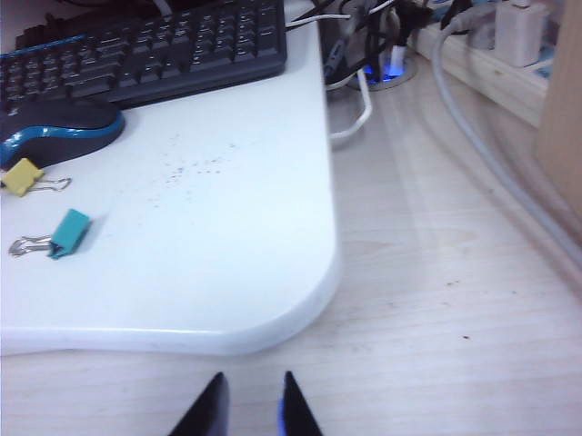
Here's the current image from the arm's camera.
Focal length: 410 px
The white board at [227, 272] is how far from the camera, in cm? Relative to the camera, the white board at [227, 272] sits at a depth of 19.9 centimetres.
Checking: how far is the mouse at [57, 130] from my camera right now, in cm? The depth of the mouse at [57, 130] is 29.6 centimetres.
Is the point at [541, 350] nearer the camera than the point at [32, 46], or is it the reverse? In this photo, of the point at [541, 350] and the point at [32, 46], the one closer to the camera is the point at [541, 350].
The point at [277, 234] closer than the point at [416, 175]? Yes
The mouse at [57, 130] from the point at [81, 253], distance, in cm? The distance of the mouse at [57, 130] from the point at [81, 253] is about 11.5 centimetres.
